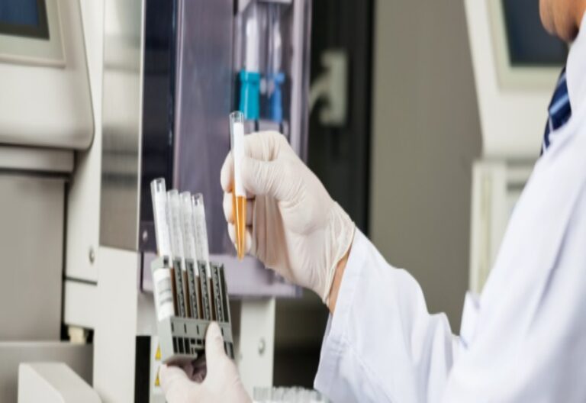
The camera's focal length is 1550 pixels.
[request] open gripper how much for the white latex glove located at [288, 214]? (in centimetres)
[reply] About 8.1cm.
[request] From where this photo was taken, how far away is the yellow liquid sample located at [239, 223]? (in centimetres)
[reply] About 109.6cm.
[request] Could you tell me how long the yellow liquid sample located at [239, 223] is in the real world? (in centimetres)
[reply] About 4.5cm.
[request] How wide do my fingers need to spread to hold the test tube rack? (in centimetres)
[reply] About 7.1cm.
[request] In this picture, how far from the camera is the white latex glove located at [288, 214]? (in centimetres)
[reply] About 117.3cm.
